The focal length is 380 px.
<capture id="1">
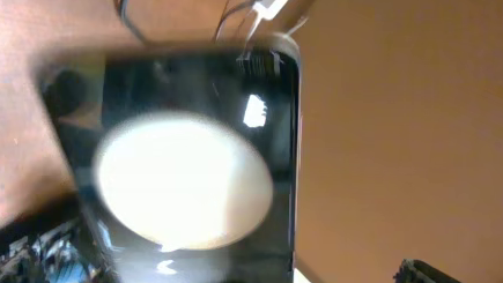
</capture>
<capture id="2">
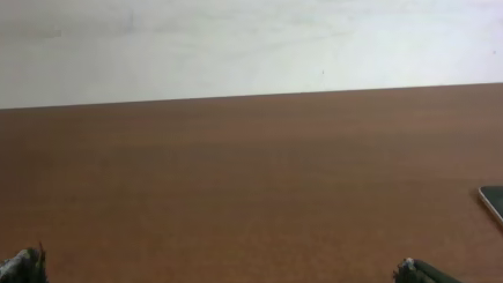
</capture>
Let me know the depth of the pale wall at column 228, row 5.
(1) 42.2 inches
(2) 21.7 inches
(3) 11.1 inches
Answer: 2
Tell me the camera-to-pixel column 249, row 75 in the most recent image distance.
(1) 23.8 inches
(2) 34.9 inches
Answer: 1
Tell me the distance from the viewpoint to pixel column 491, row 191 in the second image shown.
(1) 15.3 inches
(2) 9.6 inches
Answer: 1
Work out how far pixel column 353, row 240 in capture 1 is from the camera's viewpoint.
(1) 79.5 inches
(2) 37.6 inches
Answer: 2
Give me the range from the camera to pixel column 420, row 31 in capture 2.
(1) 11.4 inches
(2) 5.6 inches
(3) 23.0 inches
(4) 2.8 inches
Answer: 3
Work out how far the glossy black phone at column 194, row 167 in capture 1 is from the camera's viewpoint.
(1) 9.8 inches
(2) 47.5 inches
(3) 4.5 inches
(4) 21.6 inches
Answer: 3
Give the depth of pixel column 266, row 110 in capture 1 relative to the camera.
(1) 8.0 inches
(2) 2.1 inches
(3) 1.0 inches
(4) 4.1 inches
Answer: 4
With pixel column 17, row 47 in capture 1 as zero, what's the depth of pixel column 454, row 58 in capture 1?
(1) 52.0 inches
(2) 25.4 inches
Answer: 2
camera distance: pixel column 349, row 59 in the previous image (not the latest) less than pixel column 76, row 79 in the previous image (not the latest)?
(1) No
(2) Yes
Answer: 1
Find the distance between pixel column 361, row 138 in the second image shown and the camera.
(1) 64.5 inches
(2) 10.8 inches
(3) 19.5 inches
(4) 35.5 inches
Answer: 3
